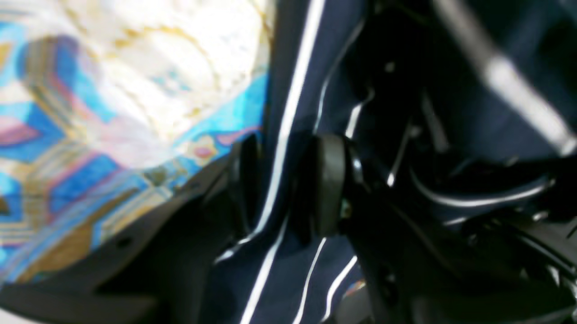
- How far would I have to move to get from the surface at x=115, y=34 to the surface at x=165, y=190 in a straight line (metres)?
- 0.053 metres
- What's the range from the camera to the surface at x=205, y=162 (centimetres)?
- 9.9 centimetres
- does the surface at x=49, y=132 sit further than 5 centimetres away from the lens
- Yes
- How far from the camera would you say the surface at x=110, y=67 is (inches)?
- 2.8 inches
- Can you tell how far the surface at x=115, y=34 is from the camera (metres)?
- 0.069 metres
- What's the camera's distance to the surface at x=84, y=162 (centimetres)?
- 7.6 centimetres
